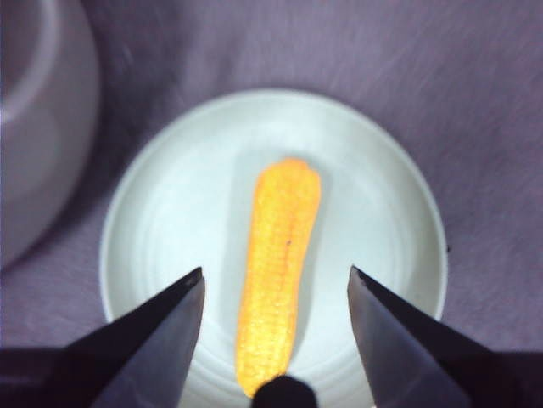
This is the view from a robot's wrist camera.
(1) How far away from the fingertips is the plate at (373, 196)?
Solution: ~5.2 inches
